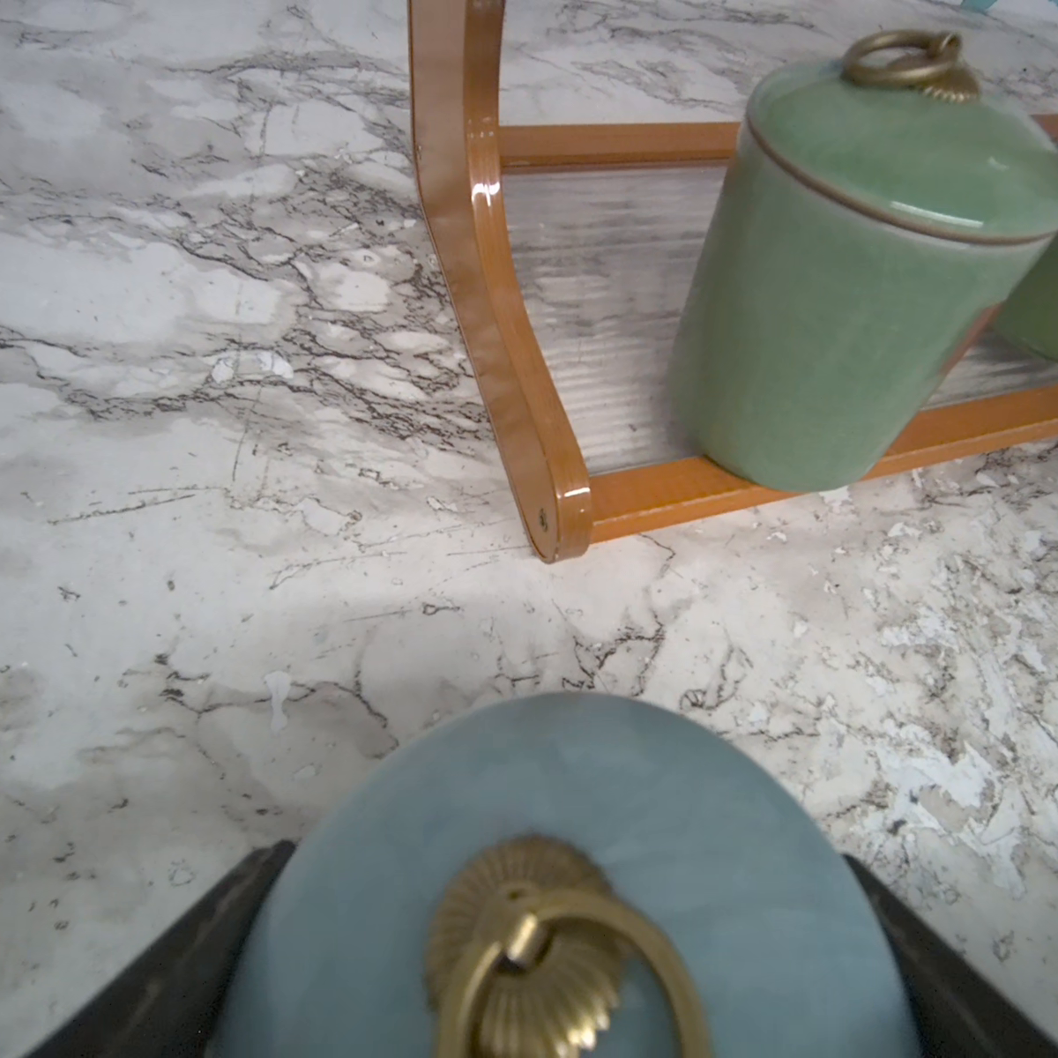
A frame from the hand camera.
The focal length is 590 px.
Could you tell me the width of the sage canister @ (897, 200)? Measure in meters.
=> My estimate is 0.070 meters.
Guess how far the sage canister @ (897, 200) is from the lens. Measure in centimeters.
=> The depth is 11.9 centimeters.
